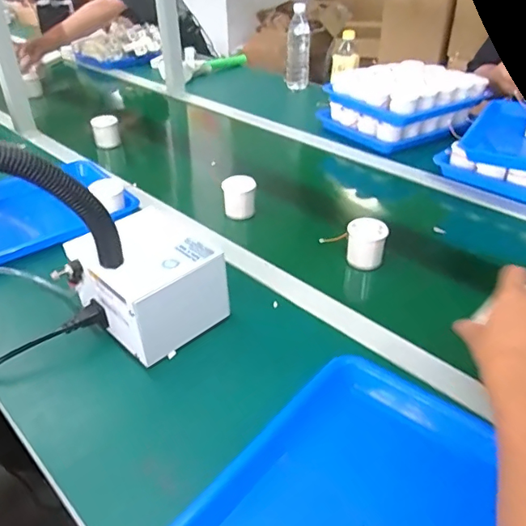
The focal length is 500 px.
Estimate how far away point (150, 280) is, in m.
0.578
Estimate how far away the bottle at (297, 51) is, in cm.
145.6
